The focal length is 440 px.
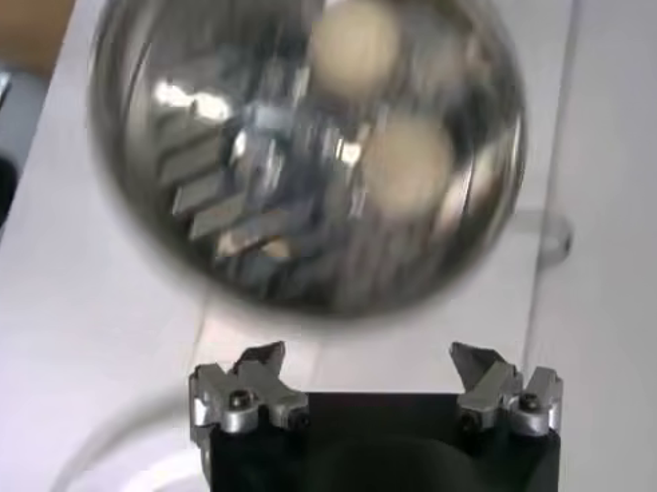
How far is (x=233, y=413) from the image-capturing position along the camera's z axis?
14.1cm

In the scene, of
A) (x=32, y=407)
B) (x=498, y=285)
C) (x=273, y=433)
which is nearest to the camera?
(x=273, y=433)

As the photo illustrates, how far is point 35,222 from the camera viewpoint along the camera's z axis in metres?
0.44

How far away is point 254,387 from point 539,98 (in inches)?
22.41

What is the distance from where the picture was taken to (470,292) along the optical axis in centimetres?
52.6

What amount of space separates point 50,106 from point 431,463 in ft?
1.64

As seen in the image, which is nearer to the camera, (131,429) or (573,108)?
(131,429)

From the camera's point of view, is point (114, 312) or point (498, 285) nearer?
point (114, 312)

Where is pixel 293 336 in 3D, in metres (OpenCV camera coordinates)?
(-0.037, 0.099, 0.481)

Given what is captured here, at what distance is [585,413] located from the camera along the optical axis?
463 mm

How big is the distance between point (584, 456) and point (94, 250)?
554mm

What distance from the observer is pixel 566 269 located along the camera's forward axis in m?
0.53

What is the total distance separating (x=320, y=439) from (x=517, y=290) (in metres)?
0.47

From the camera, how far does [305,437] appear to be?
0.14m

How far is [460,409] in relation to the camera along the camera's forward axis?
0.15 metres

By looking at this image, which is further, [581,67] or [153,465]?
[581,67]

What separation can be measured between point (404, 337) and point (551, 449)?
0.37 meters

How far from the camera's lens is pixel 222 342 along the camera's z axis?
1.527 feet

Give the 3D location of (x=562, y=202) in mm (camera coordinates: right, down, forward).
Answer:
(297, -55, 540)

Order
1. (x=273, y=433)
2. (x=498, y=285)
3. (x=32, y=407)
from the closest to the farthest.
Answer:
(x=273, y=433)
(x=32, y=407)
(x=498, y=285)

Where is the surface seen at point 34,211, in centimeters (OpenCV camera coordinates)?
(-29.0, -3.4, 44.4)

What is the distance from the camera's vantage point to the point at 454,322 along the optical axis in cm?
51.8

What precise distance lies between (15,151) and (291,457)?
1.06m
